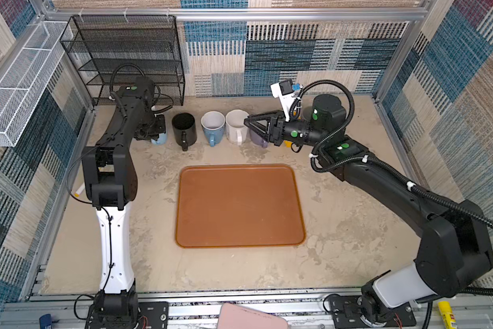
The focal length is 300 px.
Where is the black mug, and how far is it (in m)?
(184, 126), 1.021 m
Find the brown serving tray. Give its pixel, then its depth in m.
(243, 205), 0.940 m
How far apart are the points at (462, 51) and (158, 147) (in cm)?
96.5
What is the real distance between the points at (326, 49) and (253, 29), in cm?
29.1
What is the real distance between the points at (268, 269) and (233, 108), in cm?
60.5
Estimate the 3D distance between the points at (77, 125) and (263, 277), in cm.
87.8
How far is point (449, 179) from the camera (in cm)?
89.3
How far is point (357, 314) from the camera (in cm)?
74.6
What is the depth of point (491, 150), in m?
0.750
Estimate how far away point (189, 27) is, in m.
1.034
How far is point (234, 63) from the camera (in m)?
1.150
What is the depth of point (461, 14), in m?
0.833
